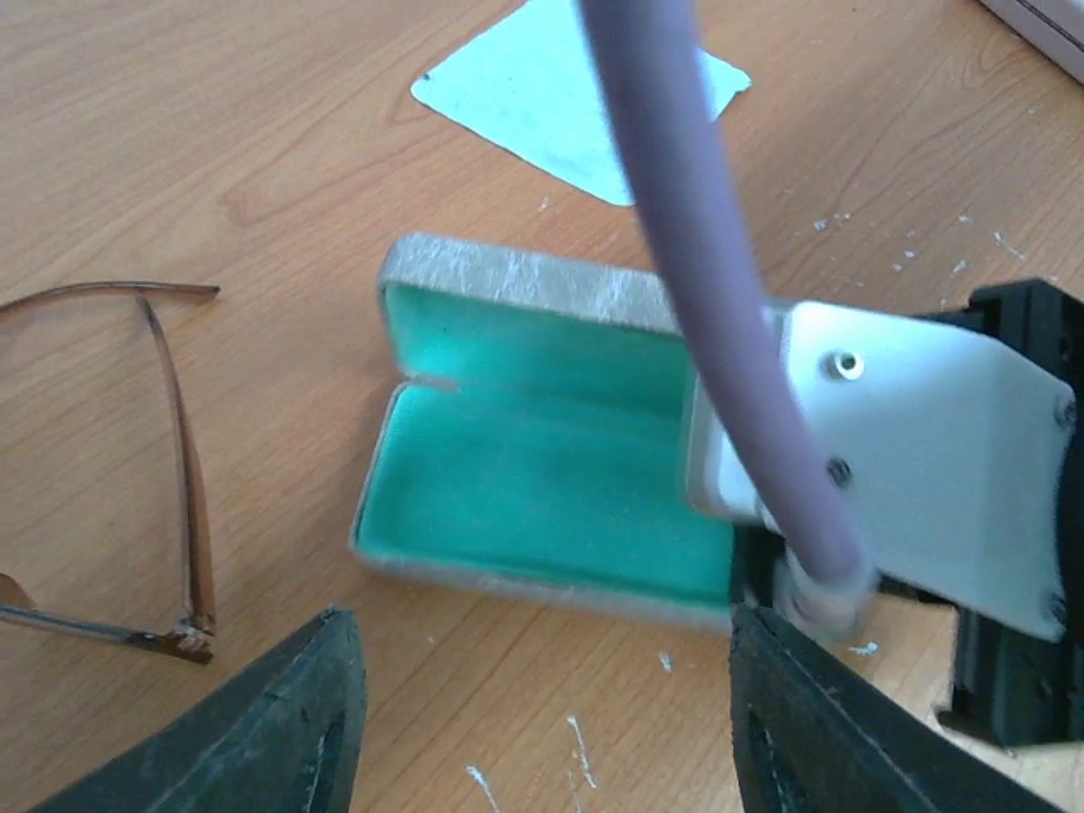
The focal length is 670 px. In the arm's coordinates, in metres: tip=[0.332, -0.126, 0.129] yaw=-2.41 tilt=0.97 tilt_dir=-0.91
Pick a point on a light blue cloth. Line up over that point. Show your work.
Light blue cloth: at (517, 85)
Spot straight below the gripper: (506, 726)
Offset right in the picture ≈ -0.003 m
Offset up in the picture ≈ 0.300 m
Picture right, in the arm's axes = (cos(yaw), sin(yaw)) = (cos(-2.41), sin(-2.41)) = (-0.744, -0.668)
Picture up, in the arm's axes = (-sin(yaw), cos(yaw)) = (0.668, -0.744)
Move = offset right · picture right + offset up · picture up = -0.003 · (-0.744, -0.668) + 0.300 · (0.668, -0.744) = (0.203, -0.221) m
Target = tip + move = (0.332, -0.126) + (0.203, -0.221) = (0.535, -0.347) m
Length of the move = √(0.203² + (-0.221)²) = 0.300 m
Lined up before the move (within 0.02 m)? 0.300 ≥ 0.02, so no
